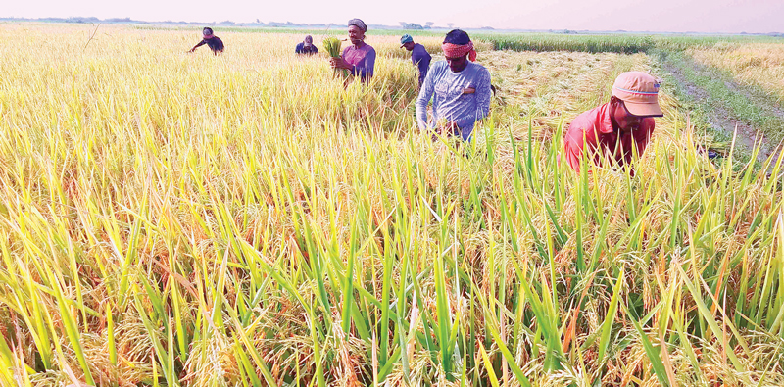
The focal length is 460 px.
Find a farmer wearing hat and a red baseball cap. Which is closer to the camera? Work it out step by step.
Farmer wearing hat: at (455, 89), depth ≈ 317.1 cm
Red baseball cap: at (638, 93), depth ≈ 203.6 cm
Comparison: 203.6 < 317.1
Answer: red baseball cap
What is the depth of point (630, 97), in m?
2.056
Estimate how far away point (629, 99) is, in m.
2.060
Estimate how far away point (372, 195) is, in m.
1.553
